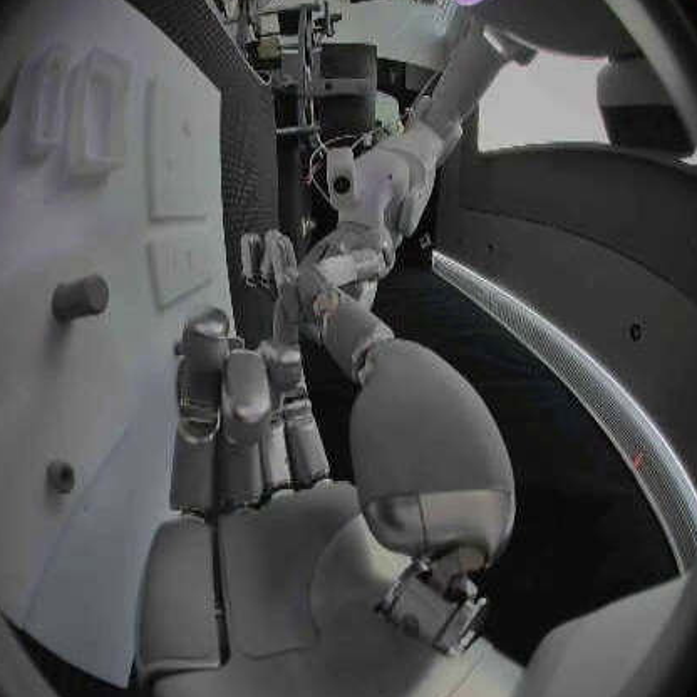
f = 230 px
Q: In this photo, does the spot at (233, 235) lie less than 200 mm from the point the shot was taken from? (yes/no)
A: no
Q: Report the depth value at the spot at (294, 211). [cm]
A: 140.5 cm
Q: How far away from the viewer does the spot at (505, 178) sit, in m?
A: 1.399 m
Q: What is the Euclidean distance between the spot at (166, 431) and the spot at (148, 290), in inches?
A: 4.3 in
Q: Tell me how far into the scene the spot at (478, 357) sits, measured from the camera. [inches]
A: 57.0 in
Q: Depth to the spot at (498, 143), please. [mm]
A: 1342 mm
